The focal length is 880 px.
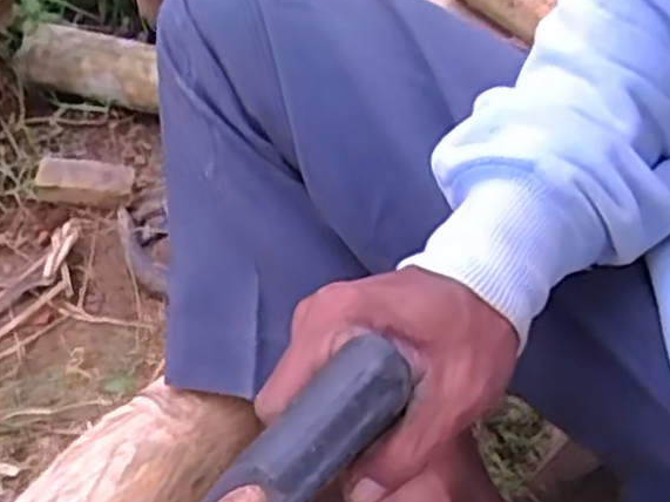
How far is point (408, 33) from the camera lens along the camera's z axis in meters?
0.479

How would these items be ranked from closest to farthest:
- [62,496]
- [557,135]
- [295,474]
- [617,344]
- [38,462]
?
1. [295,474]
2. [557,135]
3. [617,344]
4. [62,496]
5. [38,462]

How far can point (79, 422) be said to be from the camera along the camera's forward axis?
0.714m

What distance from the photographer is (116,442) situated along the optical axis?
56.1 cm

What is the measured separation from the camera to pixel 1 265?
30.74 inches

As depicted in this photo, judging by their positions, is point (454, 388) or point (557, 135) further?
point (557, 135)

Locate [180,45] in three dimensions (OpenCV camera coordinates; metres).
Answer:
(-0.087, -0.115, 0.493)

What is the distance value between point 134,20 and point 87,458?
0.523 metres

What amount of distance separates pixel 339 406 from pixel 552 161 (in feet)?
0.463

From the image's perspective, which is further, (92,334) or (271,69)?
(92,334)

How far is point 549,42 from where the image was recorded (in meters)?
0.425

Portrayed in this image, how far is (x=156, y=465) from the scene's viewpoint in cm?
55.8

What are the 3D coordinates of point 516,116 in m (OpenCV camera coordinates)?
(0.081, -0.060, 0.396)

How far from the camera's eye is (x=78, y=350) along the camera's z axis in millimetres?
749

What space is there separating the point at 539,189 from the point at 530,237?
0.80 inches

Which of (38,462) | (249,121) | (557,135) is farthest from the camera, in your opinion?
(38,462)

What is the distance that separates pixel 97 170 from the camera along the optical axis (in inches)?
32.07

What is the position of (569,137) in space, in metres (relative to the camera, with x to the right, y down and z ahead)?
(0.100, -0.048, 0.380)

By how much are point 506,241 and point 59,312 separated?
0.506 m

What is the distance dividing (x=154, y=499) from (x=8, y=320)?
281 millimetres

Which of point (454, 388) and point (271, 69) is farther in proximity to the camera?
point (271, 69)

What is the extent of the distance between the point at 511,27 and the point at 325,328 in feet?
1.986

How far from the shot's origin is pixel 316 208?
1.600ft
